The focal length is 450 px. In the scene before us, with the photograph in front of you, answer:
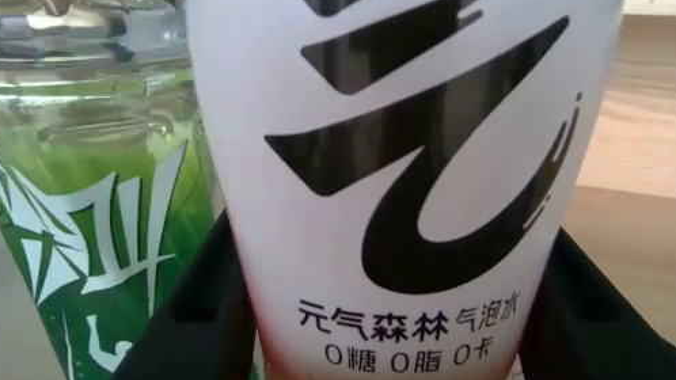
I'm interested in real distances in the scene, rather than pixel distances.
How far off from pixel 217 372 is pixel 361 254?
29 mm

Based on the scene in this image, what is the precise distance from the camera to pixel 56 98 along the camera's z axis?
94mm

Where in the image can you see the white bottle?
(405,137)

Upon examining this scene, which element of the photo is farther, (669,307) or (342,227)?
(669,307)

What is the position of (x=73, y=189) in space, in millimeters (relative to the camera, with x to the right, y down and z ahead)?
(-62, 0, 104)

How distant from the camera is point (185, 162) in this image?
0.12 meters

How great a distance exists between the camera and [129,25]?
0.317 ft

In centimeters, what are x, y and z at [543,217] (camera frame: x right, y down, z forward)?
(3.2, 0.4, 6.8)

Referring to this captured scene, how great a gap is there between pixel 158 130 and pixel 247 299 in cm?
4.8

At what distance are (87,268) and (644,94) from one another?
0.43 meters

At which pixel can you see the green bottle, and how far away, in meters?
(79,232), 0.108 meters

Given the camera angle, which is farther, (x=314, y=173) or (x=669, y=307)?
(x=669, y=307)

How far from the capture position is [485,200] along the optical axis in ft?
0.20

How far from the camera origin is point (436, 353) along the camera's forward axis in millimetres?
75

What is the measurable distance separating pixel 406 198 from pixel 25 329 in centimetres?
17.1

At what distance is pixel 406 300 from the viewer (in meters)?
0.07

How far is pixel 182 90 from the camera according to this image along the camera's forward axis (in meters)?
0.11

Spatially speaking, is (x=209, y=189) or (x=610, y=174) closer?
(x=209, y=189)

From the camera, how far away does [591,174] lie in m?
0.41
